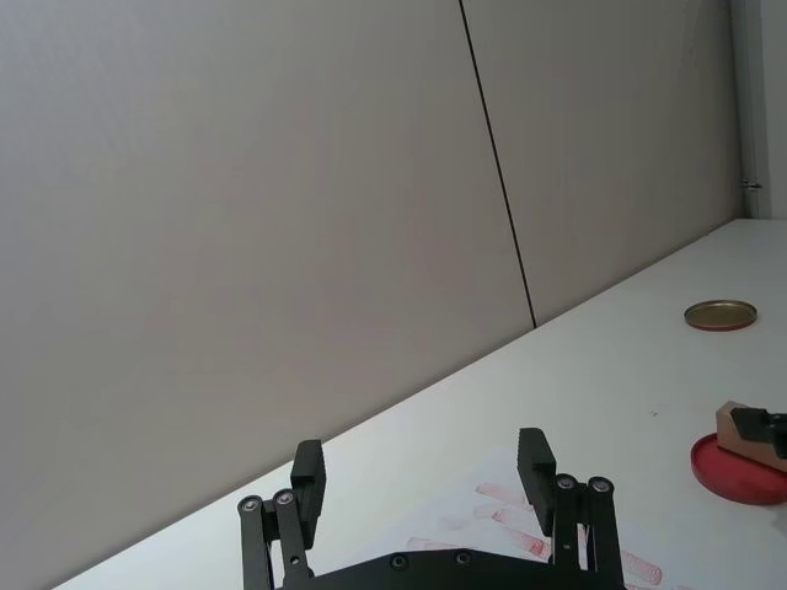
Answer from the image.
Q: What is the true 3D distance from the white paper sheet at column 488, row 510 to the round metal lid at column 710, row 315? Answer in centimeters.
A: 35.4
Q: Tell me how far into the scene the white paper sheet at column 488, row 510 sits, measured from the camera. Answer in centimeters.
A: 35.3
